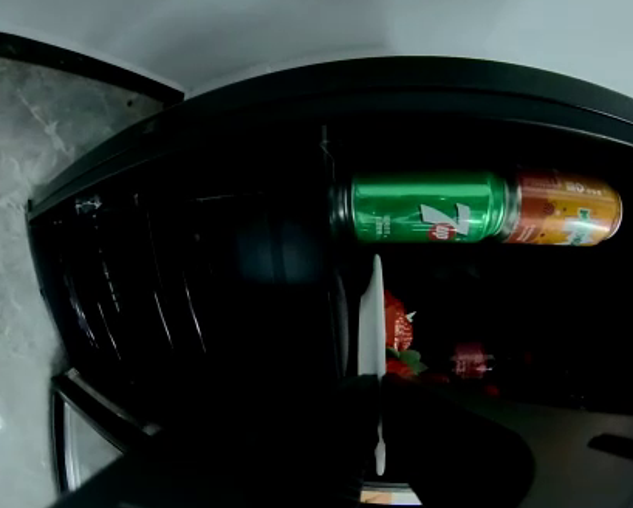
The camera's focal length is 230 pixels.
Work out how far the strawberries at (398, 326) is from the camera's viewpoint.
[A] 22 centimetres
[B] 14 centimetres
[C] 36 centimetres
B

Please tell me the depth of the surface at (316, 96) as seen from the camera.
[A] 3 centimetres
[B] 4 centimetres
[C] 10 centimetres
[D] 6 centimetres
C

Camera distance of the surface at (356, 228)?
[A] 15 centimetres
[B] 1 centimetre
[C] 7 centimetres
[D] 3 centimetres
A

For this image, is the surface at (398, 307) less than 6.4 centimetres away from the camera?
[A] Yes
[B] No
B

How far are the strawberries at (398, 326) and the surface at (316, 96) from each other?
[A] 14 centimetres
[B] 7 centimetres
A

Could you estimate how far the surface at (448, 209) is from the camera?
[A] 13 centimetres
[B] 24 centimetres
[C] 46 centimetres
A

